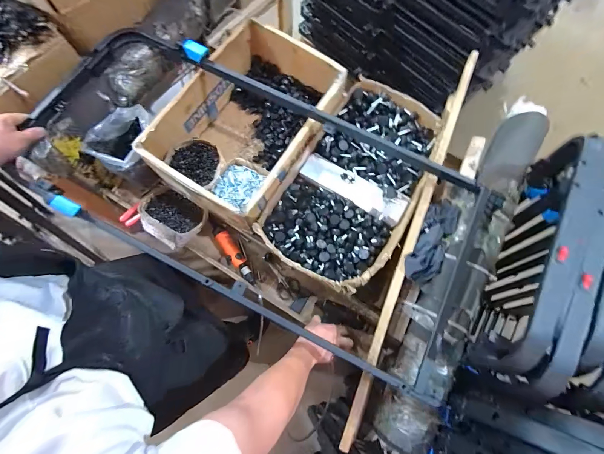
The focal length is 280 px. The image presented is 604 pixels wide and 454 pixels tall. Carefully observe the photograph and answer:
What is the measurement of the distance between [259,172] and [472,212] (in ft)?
1.85

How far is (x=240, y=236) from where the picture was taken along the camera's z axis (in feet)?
2.79

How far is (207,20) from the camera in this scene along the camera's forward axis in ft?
2.89

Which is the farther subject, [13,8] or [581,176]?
[13,8]

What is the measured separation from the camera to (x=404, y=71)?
4.419 ft

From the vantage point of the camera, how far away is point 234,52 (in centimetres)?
87.9

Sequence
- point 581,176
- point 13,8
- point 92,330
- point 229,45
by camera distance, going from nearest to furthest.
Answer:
point 92,330 < point 581,176 < point 13,8 < point 229,45

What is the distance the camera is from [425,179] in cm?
72.8

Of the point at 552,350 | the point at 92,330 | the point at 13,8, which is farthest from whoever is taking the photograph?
the point at 13,8

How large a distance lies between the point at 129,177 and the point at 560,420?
108.9 centimetres

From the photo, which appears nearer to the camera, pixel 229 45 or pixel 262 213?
pixel 262 213

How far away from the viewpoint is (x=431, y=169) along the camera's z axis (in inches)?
26.72

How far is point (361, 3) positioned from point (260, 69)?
788mm

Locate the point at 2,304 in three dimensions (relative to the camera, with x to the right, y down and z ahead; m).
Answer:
(-0.306, 0.079, 0.285)

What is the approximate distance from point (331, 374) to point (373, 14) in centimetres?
170.6

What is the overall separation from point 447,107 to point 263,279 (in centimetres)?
73.4

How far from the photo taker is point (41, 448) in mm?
182

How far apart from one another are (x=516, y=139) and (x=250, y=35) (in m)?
0.82

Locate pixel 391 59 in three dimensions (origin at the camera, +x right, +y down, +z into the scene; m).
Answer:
(0.438, -0.815, 1.348)

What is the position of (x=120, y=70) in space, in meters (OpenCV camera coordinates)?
(-0.481, -0.413, 0.740)

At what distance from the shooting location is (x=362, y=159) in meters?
0.83

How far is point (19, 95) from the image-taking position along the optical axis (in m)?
0.66
